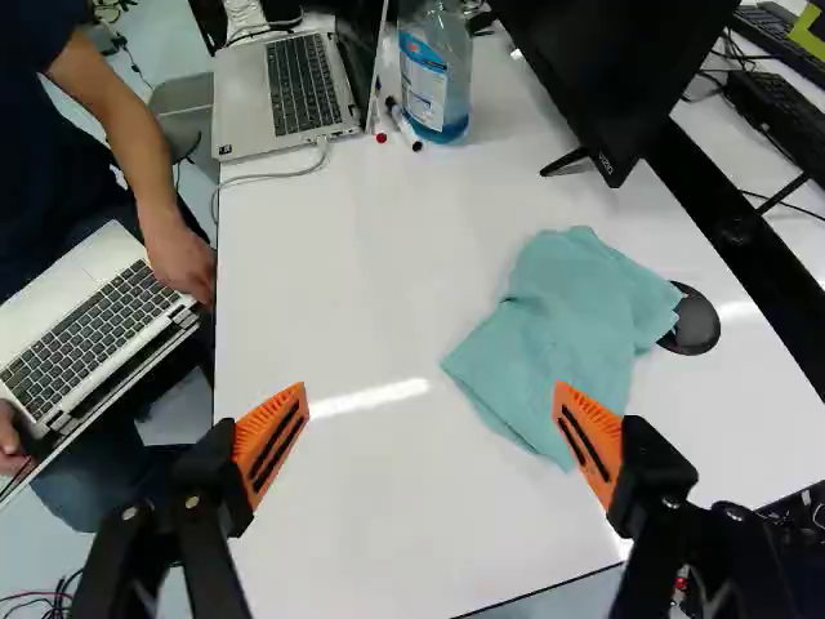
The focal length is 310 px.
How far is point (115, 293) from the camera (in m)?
0.509
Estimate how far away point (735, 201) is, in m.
0.401
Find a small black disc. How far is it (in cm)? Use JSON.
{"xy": [692, 320], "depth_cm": 33.6}
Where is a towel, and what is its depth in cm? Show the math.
Position in the image: (567, 347)
Edges: (500, 298), (629, 389)
Size in pixels = √((629 − 500)² + (389 − 298)²) = 158 px
Physical size ≈ 15.1 cm
Distance = focal length × physical size / size in pixels = 310 × 15.1 / 158 = 29.6 cm
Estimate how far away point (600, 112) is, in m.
0.354
